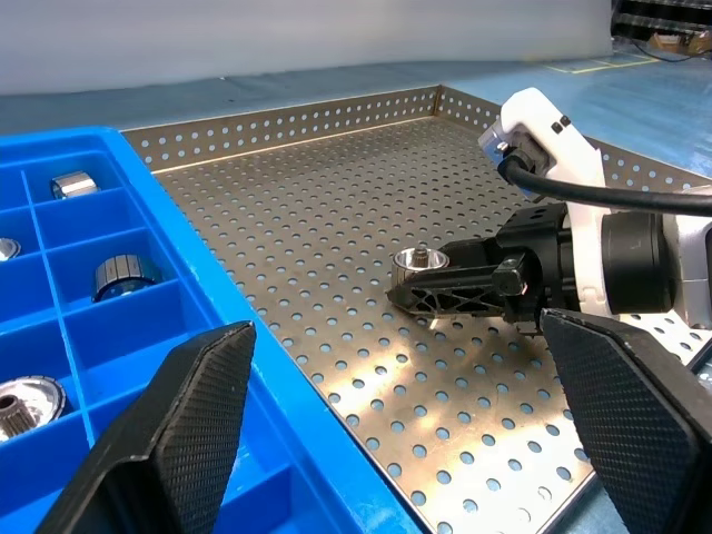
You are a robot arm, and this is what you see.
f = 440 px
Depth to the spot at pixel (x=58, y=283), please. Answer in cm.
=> 22.2 centimeters
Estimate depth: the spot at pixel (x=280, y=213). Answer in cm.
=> 34.5 centimeters
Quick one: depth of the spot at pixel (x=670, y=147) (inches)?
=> 21.7 inches
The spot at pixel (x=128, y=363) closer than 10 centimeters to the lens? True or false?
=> false
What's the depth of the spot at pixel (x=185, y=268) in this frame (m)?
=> 0.193 meters
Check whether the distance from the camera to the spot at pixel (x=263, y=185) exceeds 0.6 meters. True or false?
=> false
